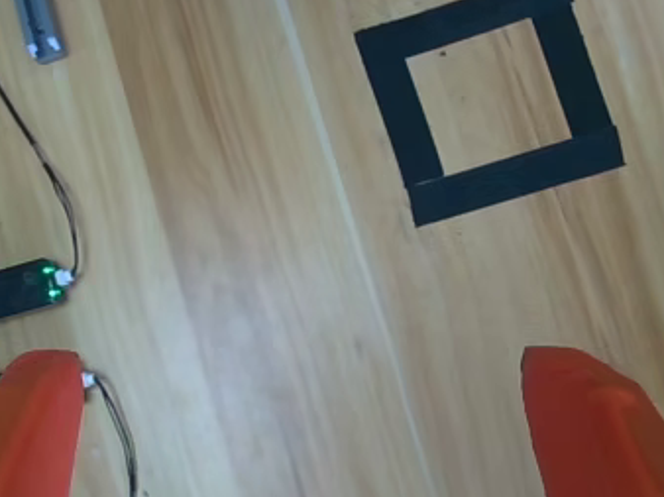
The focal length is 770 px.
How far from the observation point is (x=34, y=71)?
0.40 metres

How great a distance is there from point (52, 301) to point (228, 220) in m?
0.10

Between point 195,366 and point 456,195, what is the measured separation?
152 millimetres

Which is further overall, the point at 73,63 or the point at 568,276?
the point at 73,63

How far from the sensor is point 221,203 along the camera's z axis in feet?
1.27

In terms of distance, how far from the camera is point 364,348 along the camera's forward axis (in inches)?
14.71

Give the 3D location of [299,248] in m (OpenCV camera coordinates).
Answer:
(-0.016, 0.001, 0.382)

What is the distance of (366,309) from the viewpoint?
37.6 cm

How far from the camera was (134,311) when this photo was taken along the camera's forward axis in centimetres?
38.0

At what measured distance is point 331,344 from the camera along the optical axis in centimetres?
37.4

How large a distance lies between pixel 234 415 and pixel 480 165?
0.17m

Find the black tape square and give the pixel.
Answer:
(490,99)

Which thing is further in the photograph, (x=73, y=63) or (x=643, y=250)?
(x=73, y=63)

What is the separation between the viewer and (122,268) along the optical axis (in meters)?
0.38

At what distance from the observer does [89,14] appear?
0.40 m

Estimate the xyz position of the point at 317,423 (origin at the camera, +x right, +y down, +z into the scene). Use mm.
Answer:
(-7, 85, 369)

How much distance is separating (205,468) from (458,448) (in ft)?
0.41
